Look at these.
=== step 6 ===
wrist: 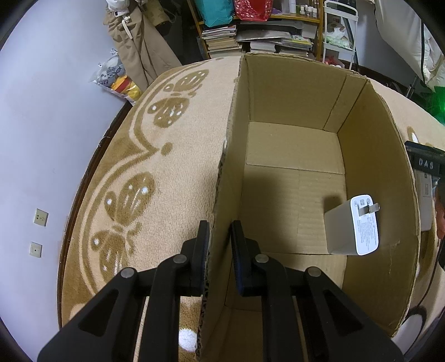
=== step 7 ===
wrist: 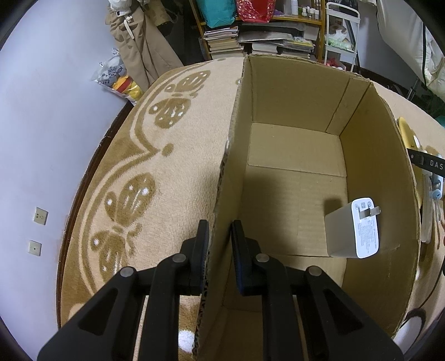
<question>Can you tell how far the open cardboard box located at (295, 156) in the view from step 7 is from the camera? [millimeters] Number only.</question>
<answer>201</answer>
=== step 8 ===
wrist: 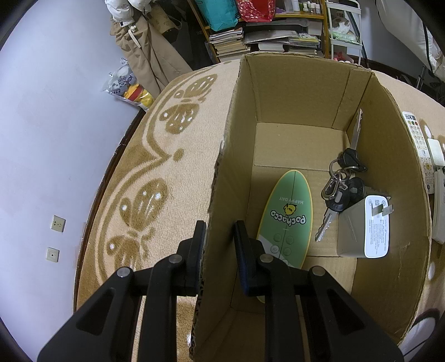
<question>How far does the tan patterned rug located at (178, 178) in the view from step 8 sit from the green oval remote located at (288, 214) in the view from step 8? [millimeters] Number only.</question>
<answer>164</answer>
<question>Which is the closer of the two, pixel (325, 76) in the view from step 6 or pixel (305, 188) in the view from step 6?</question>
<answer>pixel (325, 76) in the view from step 6</answer>
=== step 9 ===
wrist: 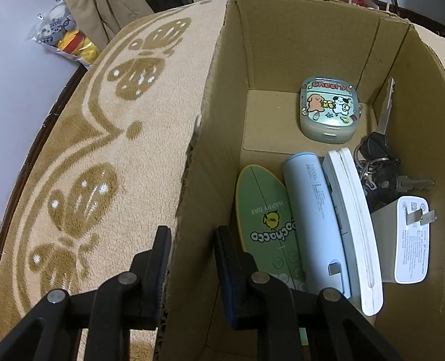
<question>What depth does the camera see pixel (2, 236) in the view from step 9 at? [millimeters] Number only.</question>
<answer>678</answer>
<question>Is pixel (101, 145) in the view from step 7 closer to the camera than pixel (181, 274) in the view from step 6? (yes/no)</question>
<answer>no</answer>
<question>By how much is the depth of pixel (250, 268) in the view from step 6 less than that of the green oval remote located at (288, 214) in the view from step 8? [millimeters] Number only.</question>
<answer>94</answer>
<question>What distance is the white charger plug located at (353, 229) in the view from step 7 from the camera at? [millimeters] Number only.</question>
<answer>108</answer>
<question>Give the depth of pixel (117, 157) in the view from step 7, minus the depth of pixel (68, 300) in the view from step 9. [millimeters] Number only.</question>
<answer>241</answer>
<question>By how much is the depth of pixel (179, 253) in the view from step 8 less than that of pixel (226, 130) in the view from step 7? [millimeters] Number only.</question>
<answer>164</answer>
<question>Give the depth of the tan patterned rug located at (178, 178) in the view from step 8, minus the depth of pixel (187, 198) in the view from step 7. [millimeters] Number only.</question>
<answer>35</answer>
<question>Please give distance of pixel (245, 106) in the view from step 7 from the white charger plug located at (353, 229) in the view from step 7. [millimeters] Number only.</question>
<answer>144</answer>
